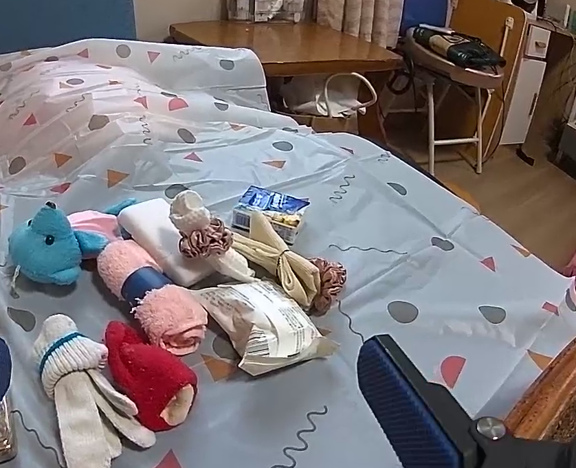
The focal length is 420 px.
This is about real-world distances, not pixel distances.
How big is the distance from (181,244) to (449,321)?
0.272m

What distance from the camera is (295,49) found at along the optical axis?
3.445ft

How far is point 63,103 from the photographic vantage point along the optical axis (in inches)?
21.75

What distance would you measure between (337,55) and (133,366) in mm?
1002

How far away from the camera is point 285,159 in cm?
61.0

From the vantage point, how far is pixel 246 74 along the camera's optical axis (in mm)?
845

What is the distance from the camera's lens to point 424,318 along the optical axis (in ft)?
1.304

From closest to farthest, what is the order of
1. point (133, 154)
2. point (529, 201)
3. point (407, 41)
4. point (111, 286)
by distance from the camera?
point (111, 286) < point (133, 154) < point (407, 41) < point (529, 201)

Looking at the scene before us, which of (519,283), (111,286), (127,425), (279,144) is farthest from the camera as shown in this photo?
(279,144)

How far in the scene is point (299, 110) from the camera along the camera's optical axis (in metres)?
1.093

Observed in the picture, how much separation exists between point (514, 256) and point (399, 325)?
228 millimetres

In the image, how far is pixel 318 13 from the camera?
1.407 m

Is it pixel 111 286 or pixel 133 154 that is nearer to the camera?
pixel 111 286

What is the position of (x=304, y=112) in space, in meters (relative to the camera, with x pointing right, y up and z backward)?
(0.052, 0.318, -1.087)

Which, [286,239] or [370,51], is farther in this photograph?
[370,51]

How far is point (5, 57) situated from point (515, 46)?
79.70 inches

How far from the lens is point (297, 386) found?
322 millimetres

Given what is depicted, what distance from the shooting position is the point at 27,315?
322 millimetres

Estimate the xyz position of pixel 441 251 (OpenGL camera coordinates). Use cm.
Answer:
(18.7, -2.3, -48.6)

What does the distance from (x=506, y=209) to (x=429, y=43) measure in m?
0.749

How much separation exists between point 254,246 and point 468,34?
6.466ft

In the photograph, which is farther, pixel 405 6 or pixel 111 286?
pixel 405 6

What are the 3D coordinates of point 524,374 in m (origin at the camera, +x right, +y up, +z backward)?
(0.240, -0.135, -0.352)
